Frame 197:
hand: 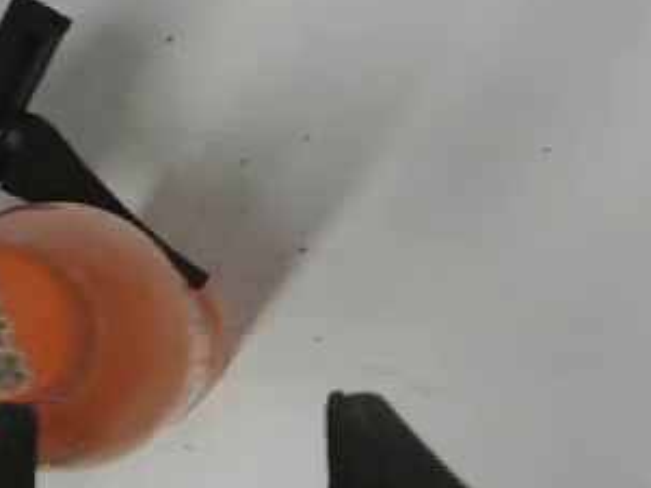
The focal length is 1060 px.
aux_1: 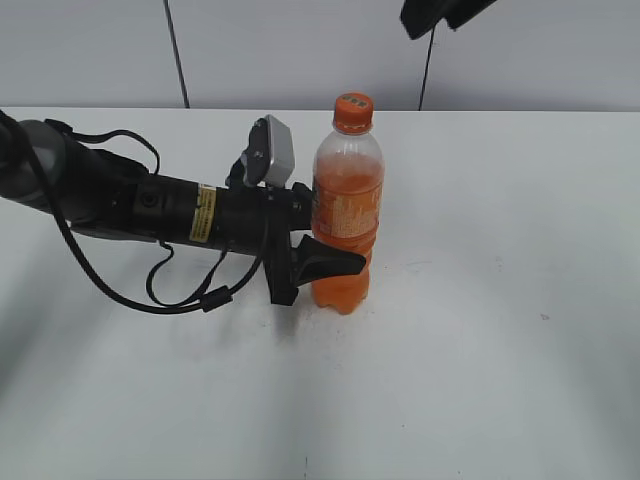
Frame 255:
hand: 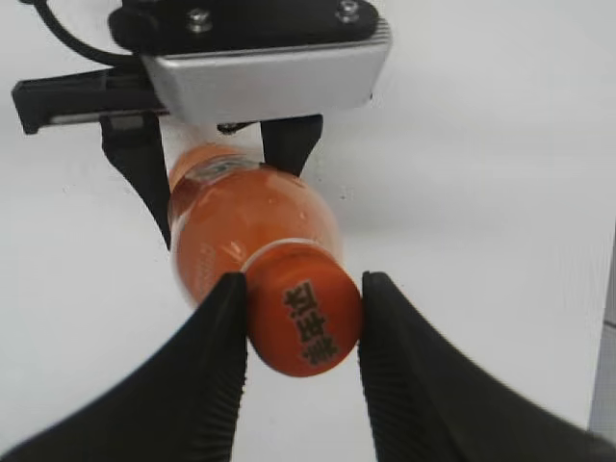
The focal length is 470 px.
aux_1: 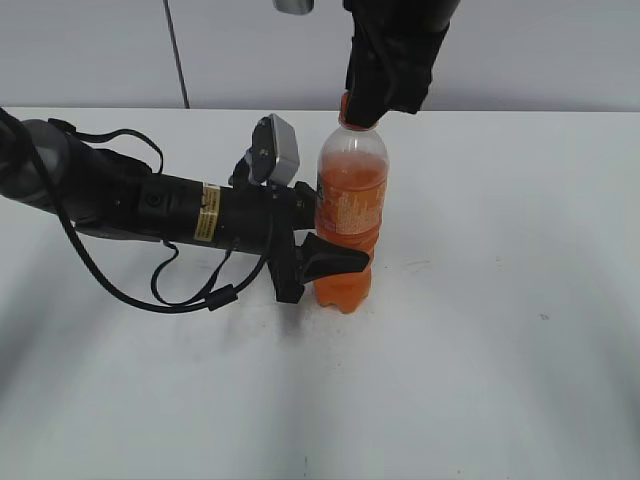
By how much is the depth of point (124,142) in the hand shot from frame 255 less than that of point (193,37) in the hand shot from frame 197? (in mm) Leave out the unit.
218
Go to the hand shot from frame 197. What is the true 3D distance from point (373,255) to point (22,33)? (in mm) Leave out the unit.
168
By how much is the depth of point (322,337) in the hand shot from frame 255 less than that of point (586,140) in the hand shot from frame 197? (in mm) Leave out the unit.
309
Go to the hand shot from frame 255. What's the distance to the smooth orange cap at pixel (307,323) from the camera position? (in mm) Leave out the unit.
109
